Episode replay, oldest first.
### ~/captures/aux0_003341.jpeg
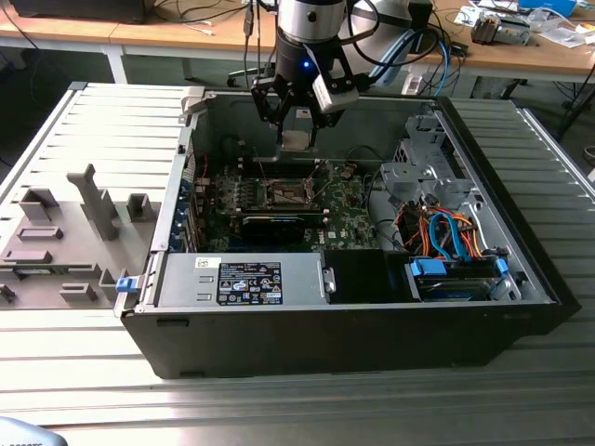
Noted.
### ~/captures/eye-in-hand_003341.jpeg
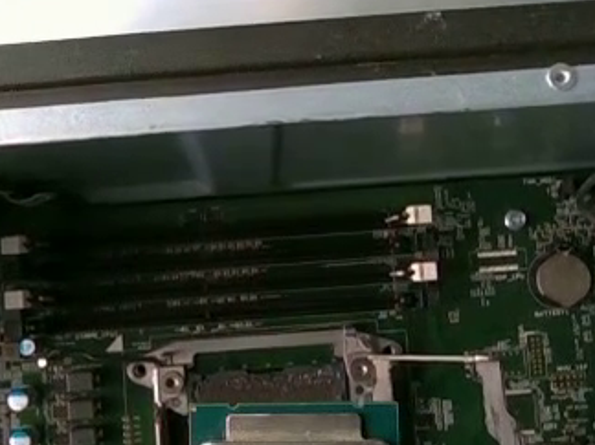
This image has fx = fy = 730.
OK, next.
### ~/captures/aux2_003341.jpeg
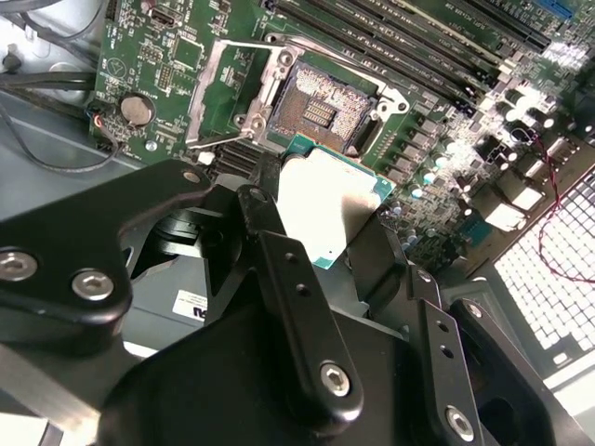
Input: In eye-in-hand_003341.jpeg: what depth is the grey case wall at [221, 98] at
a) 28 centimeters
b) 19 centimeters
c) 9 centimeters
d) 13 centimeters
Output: d) 13 centimeters
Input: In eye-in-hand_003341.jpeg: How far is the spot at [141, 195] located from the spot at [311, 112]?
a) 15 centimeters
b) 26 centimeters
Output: a) 15 centimeters
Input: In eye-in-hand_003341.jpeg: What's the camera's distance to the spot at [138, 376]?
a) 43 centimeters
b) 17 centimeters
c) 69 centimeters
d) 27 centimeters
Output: d) 27 centimeters
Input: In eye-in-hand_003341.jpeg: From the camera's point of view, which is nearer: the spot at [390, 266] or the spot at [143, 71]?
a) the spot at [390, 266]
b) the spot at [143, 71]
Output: b) the spot at [143, 71]
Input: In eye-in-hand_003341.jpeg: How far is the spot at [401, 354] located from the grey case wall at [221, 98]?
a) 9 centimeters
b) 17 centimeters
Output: b) 17 centimeters
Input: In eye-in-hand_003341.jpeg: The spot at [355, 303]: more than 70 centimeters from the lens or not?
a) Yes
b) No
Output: b) No
